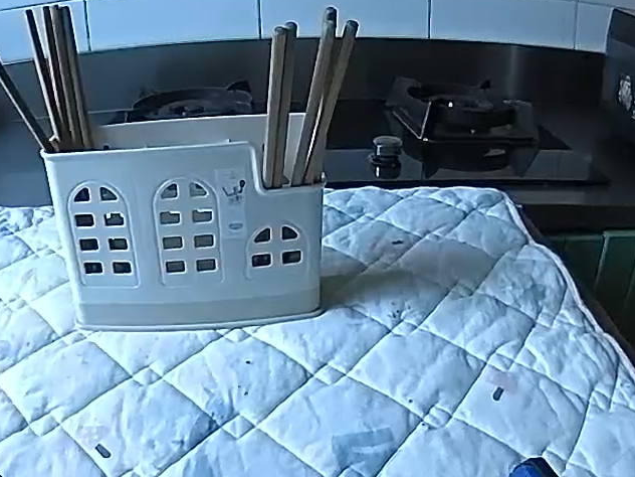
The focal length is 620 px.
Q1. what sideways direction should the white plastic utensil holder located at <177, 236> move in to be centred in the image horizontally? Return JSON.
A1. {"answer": "right"}

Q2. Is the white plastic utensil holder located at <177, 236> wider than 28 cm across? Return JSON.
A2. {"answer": false}

